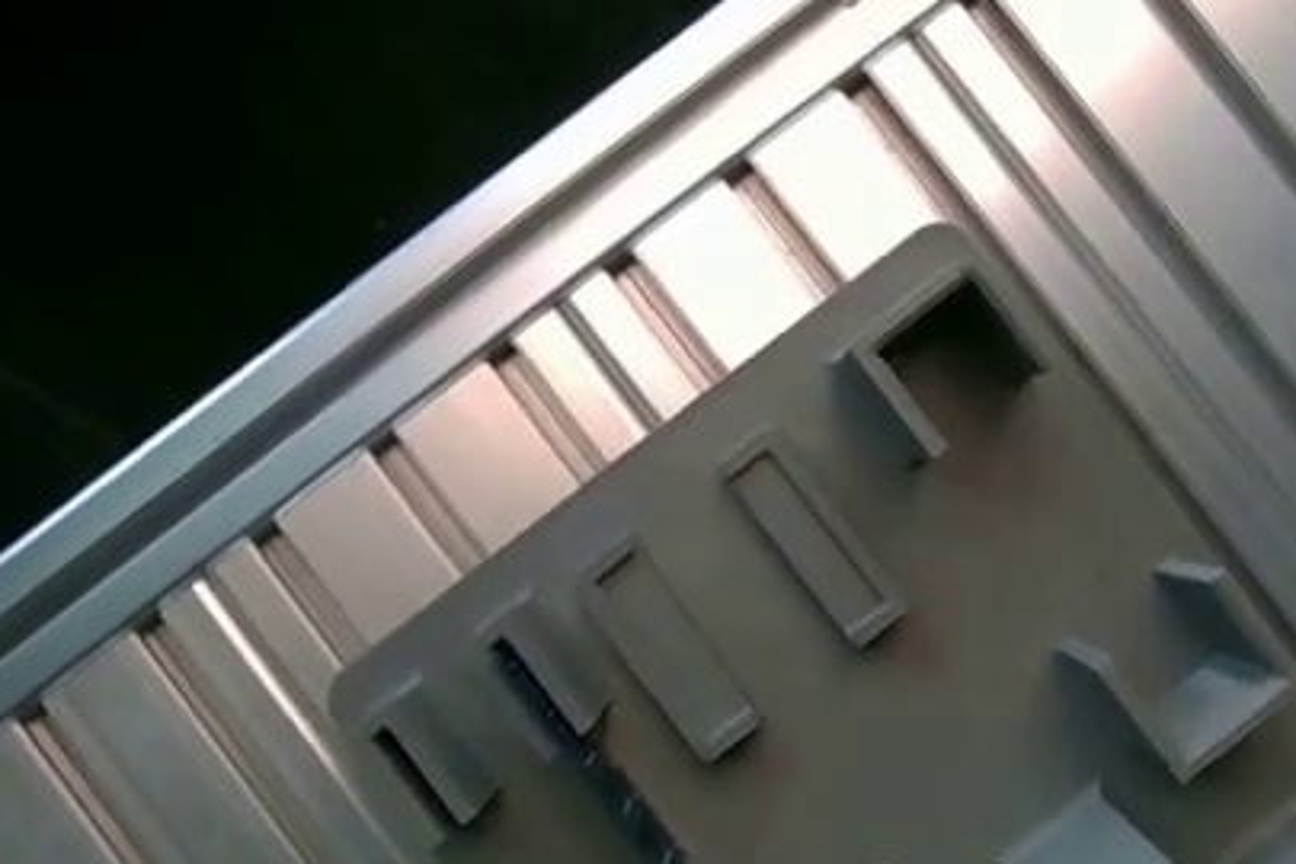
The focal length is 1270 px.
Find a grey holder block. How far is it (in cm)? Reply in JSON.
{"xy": [772, 488], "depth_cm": 32.0}
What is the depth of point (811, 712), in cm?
32.7
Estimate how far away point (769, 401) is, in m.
0.330
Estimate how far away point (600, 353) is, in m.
0.338
